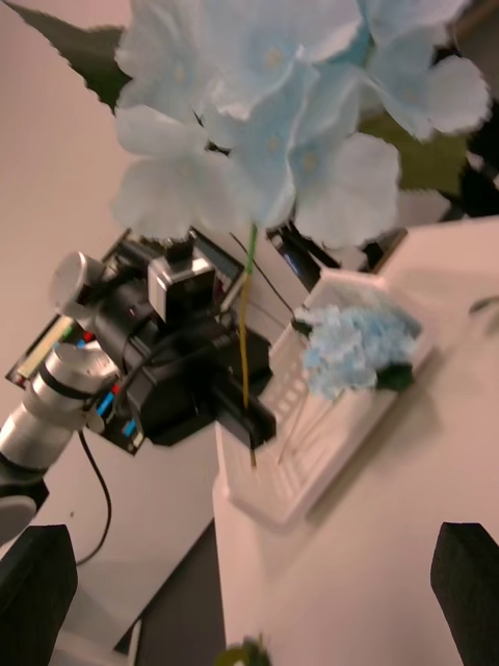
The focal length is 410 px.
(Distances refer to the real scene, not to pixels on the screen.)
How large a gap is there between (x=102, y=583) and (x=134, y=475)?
2.790 feet

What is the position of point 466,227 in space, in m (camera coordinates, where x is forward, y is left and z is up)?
(0.651, -0.356, 0.172)

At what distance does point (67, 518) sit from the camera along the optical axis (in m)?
2.633

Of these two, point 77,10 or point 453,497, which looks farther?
point 77,10

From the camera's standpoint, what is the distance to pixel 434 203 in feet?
7.988

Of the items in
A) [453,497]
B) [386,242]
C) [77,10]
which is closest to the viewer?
[453,497]

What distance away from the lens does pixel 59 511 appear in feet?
8.574

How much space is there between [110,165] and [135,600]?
112.28 inches

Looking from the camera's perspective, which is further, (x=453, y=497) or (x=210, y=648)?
(x=210, y=648)

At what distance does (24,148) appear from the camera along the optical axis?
2044 millimetres

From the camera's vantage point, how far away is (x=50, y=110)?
79.71 inches

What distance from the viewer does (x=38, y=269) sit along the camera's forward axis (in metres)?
2.190

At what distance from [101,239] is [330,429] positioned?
194.0 centimetres

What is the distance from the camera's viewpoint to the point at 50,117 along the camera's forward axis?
2.031 meters

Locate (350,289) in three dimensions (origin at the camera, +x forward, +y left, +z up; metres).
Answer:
(0.672, -0.176, 0.073)

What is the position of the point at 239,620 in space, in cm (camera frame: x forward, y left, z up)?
(57.0, 0.6, -40.4)

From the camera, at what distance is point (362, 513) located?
0.484m

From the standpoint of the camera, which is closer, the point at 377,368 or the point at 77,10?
the point at 377,368

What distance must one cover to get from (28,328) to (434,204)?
8.049 ft

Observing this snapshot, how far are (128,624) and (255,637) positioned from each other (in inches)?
118.63

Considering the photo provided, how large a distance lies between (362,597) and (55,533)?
427mm

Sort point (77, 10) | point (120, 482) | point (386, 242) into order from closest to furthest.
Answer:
point (386, 242), point (77, 10), point (120, 482)

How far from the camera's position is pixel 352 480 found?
0.535 m
